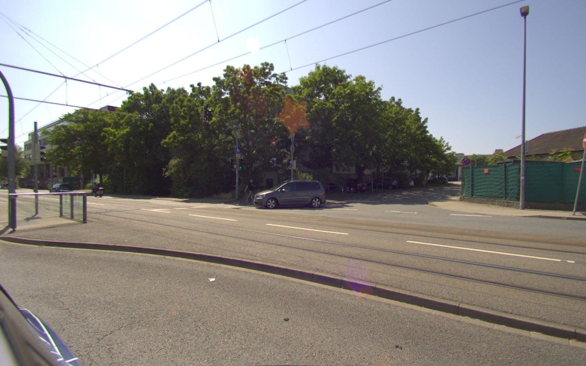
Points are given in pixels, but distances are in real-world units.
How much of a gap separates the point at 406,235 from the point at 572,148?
32923 millimetres

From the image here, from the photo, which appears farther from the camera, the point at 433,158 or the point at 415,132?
the point at 433,158

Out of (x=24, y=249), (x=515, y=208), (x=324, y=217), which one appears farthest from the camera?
(x=515, y=208)

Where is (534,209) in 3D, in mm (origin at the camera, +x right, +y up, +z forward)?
(11823, -1286, 14639)

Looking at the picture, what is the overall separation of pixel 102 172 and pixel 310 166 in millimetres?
29130

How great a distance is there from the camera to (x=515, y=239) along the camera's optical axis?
7398 mm

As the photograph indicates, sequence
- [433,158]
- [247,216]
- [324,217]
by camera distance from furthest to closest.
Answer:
1. [433,158]
2. [324,217]
3. [247,216]

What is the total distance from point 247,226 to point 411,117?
30.3 m

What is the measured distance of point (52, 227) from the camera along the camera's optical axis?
1025 centimetres

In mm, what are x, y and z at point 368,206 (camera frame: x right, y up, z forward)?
(5085, -1494, 19356)

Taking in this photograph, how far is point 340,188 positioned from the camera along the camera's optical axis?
28059 millimetres

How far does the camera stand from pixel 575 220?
37.4ft

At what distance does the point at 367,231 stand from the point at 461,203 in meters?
12.4

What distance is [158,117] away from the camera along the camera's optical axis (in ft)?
116

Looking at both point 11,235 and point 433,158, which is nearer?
point 11,235

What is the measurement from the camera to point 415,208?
682 inches

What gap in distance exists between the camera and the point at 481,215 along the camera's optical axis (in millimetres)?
13564

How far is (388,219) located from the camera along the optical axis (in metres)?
12.8

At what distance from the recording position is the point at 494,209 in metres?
15.1

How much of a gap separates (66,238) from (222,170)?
18730 mm

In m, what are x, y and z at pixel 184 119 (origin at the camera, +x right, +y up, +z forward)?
(-9.77, 5.72, 28.55)

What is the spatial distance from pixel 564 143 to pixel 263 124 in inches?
1291

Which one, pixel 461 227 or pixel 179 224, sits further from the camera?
pixel 179 224
